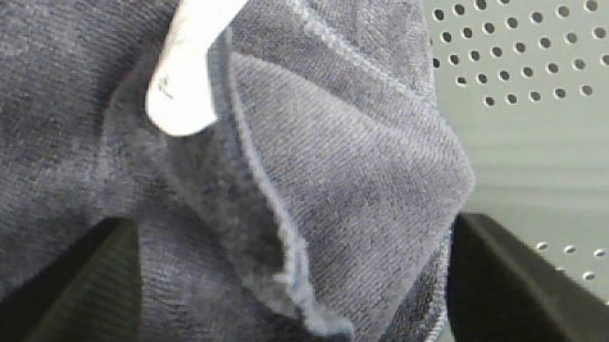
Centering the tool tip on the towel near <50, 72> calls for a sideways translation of 5.1 centimeters left.
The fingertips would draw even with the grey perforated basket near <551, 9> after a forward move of 12.9 centimeters.
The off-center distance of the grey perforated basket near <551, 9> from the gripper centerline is 9.8 centimeters right.
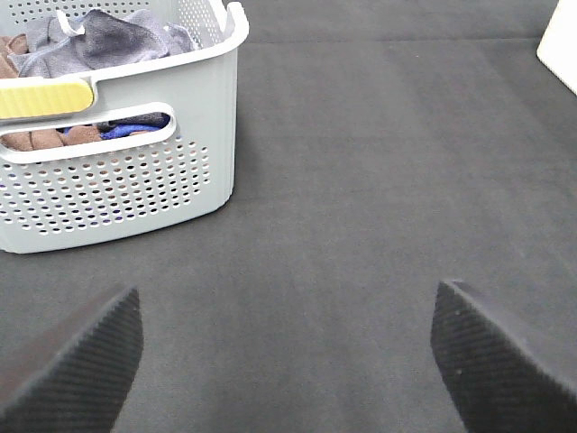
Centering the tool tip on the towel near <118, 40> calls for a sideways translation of 17.2 centimeters left.
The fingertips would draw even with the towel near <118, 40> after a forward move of 40.2 centimeters.
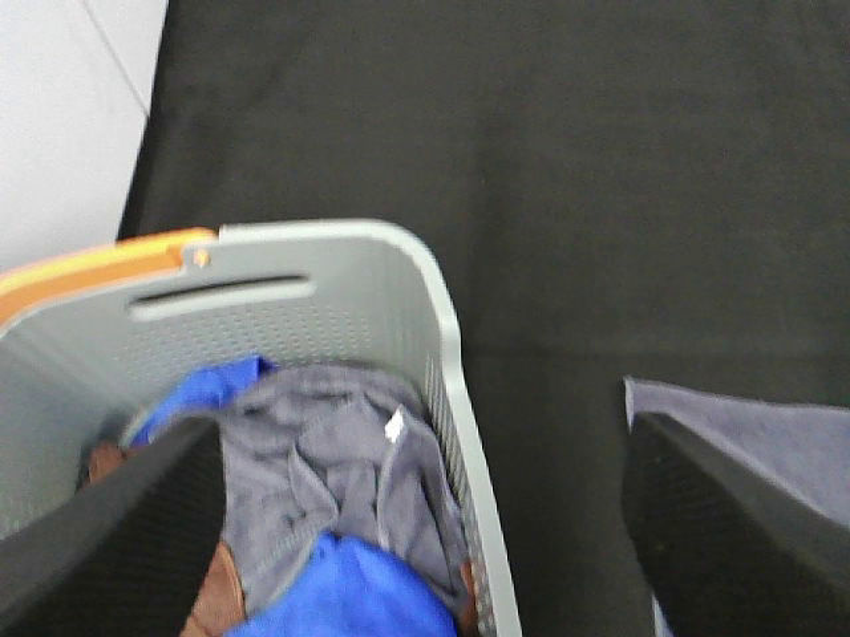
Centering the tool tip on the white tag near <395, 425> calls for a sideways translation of 1.5 centimeters left.
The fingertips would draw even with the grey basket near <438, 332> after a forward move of 21.8 centimeters.
